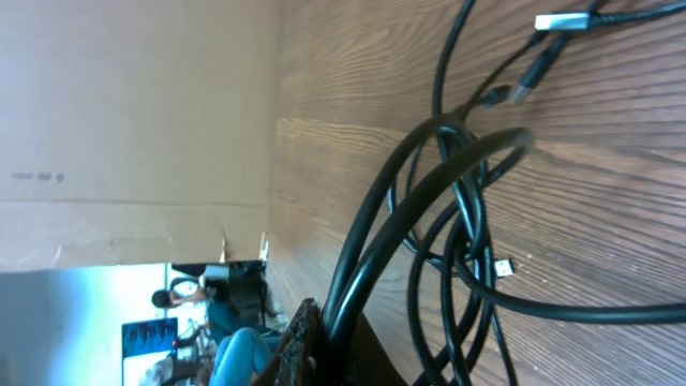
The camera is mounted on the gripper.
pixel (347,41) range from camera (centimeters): 52.7
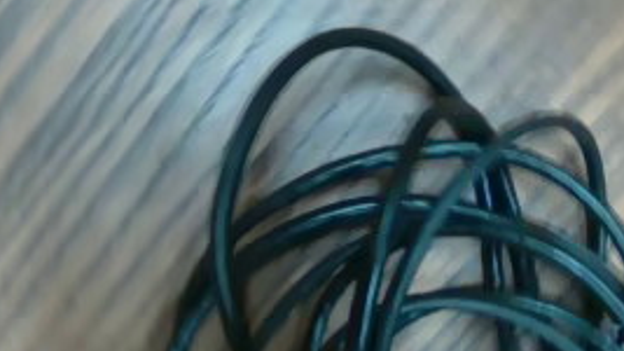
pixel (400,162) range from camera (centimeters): 18.7
